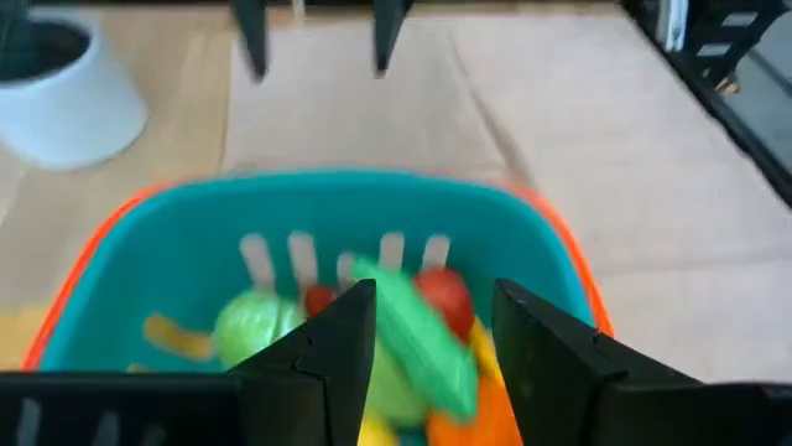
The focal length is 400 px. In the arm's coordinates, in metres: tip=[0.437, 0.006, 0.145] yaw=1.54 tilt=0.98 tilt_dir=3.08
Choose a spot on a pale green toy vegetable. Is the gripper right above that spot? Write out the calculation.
Pale green toy vegetable: at (425, 347)
Where the gripper would land: (410, 401)
Error right in the image: about 0.006 m
Error up in the image: about 0.020 m
Image right, in the arm's axes = (cos(yaw), sin(yaw)) = (cos(1.54), sin(1.54)) = (0.031, 1.000)
Image up, in the arm's axes = (-sin(yaw), cos(yaw)) = (-1.000, 0.031)
Move = error right * image right + error up * image up = 0.006 * (0.031, 1.000) + 0.020 * (-1.000, 0.031) = (-0.020, 0.007) m
New position = tip + move = (0.437, 0.006) + (-0.020, 0.007) = (0.417, 0.013) m
Length of the move = sqrt((-0.020)^2 + 0.007^2) = 0.021 m
Lined up (within 0.02 m)? 0.021 >= 0.02, so no
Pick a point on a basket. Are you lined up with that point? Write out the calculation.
Basket: at (166, 259)
Where the gripper would land: (410, 401)
Error right in the image: about -0.126 m
Error up in the image: about 0.057 m
Image right, in the arm's axes = (cos(yaw), sin(yaw)) = (cos(1.54), sin(1.54)) = (0.031, 1.000)
Image up, in the arm's axes = (-sin(yaw), cos(yaw)) = (-1.000, 0.031)
Move = error right * image right + error up * image up = -0.126 * (0.031, 1.000) + 0.057 * (-1.000, 0.031) = (-0.061, -0.124) m
New position = tip + move = (0.437, 0.006) + (-0.061, -0.124) = (0.376, -0.118) m
Length of the move = sqrt((-0.061)^2 + (-0.124)^2) = 0.138 m
Lined up (within 0.02 m)? 0.138 >= 0.02, so no
